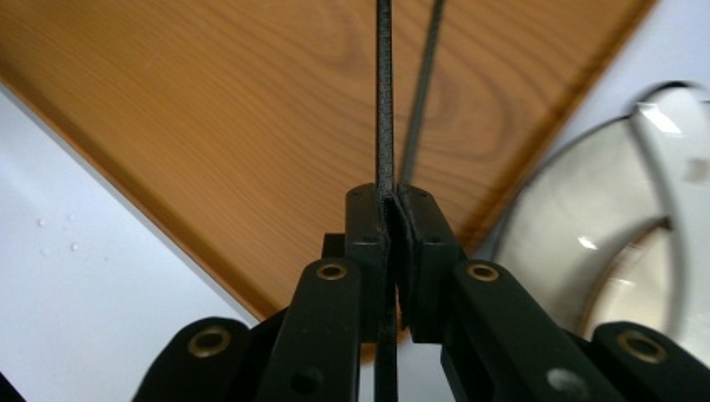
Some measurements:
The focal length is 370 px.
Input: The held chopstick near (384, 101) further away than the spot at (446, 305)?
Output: Yep.
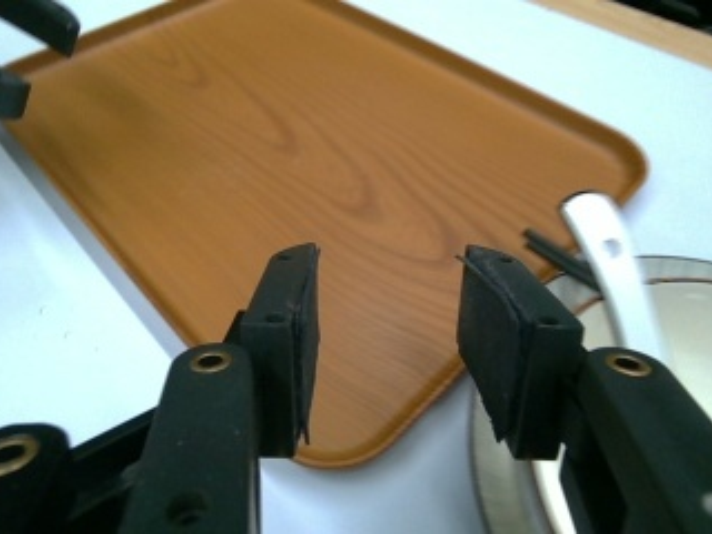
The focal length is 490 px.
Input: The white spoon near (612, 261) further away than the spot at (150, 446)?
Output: Yep.
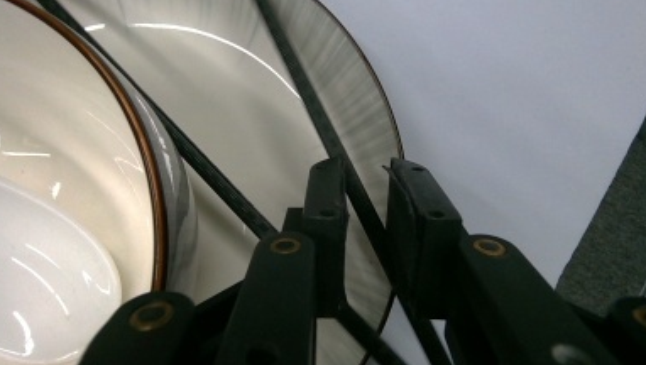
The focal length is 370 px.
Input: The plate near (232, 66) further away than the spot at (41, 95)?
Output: Yep.
